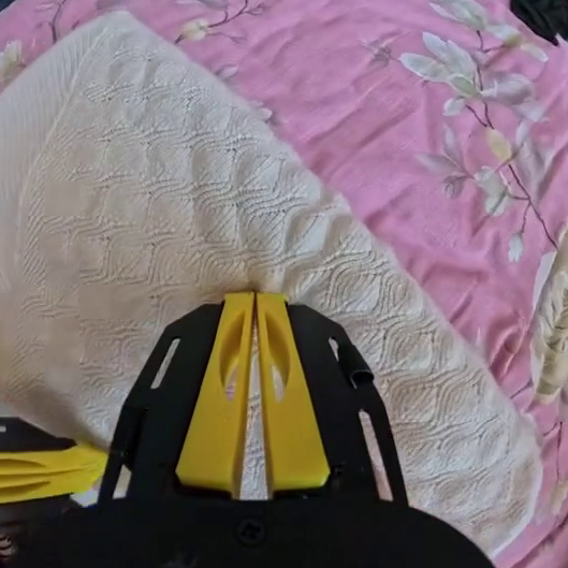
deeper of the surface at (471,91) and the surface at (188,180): surface at (471,91)
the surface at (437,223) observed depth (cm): 23.7
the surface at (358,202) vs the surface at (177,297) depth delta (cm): 3.1
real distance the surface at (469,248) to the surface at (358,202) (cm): 10.7
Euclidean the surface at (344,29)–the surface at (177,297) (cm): 32.0
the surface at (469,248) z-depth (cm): 23.4
